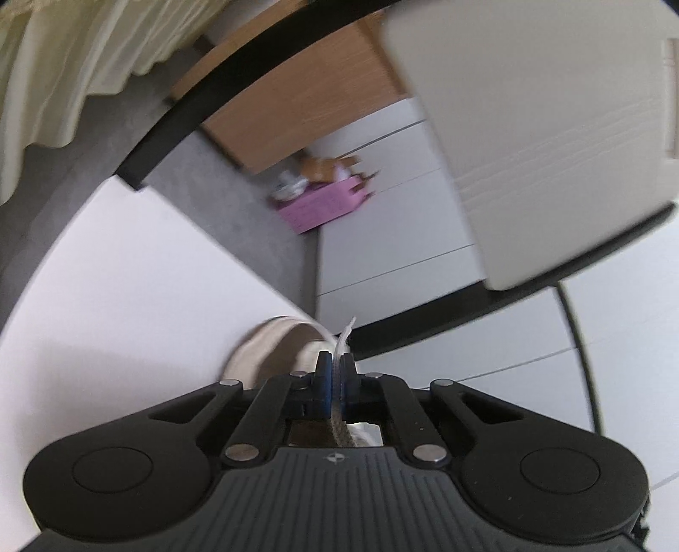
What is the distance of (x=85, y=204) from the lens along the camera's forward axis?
0.143 meters

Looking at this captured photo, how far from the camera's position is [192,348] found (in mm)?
184

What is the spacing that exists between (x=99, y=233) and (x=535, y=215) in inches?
13.01

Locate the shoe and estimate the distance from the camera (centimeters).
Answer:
(271,340), 22.4 centimeters

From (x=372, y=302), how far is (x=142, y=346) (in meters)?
0.757

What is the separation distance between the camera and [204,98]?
0.147 meters

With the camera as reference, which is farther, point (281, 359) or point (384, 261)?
point (384, 261)

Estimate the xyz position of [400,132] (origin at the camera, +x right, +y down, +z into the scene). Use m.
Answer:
(0.262, -0.611, 1.251)

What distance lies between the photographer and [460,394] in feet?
0.292

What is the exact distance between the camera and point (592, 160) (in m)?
0.198

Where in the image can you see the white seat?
[139,272]

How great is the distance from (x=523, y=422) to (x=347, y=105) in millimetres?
862

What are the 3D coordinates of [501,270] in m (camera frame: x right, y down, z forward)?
(0.164, -0.006, 0.296)

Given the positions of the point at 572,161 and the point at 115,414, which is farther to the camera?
the point at 572,161

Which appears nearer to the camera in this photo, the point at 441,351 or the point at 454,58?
the point at 454,58

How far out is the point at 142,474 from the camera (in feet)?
0.137

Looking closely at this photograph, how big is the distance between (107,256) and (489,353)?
0.680 m

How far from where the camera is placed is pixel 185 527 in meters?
0.032

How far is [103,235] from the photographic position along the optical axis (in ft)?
0.486

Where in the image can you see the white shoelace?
(341, 346)
